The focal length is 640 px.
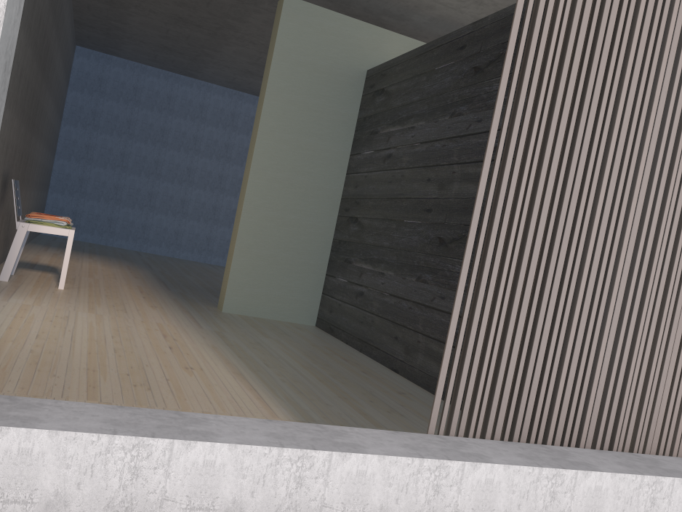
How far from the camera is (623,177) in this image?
184cm

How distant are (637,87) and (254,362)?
226 cm

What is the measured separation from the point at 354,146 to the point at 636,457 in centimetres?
376

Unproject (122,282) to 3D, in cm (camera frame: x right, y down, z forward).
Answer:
(-191, 23, 561)

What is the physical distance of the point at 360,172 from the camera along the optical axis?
5038 millimetres

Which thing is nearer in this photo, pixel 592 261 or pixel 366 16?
pixel 592 261

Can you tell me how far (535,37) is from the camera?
1.69 m

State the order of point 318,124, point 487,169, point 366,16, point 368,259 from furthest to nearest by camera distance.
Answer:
point 366,16 > point 318,124 > point 368,259 > point 487,169

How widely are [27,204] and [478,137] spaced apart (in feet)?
16.0

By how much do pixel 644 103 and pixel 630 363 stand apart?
2.48ft

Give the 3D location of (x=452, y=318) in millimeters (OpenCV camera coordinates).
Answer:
(291, 164, 1682)

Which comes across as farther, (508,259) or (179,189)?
(179,189)

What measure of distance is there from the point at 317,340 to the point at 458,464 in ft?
10.4

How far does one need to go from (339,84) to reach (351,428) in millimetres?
4086

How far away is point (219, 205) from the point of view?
1020cm

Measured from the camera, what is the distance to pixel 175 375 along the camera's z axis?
2773 mm

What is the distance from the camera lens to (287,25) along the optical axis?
16.5 ft

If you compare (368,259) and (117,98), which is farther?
(117,98)

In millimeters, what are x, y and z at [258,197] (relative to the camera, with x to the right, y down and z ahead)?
(-649, -460, 5063)

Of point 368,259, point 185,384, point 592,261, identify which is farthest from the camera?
point 368,259

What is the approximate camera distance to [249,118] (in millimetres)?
10257

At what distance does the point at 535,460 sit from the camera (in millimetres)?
1619

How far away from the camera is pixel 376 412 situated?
2.86 meters
